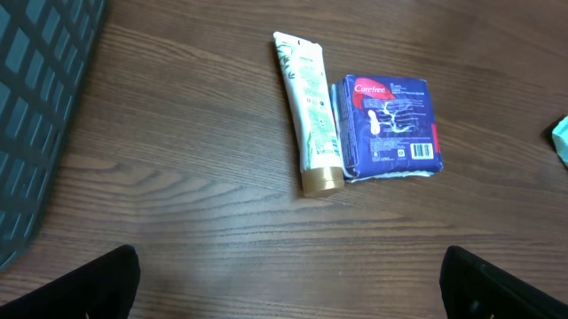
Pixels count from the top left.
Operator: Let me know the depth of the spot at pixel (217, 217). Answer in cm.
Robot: 32.1
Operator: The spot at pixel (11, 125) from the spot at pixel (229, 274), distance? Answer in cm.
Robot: 22.6
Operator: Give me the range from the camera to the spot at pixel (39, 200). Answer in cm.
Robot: 26.1
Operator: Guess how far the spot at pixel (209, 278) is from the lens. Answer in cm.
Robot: 30.4
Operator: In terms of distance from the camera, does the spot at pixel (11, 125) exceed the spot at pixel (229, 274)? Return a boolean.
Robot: false
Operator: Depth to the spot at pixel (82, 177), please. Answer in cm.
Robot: 29.5
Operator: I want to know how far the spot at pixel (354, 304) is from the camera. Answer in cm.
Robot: 33.8
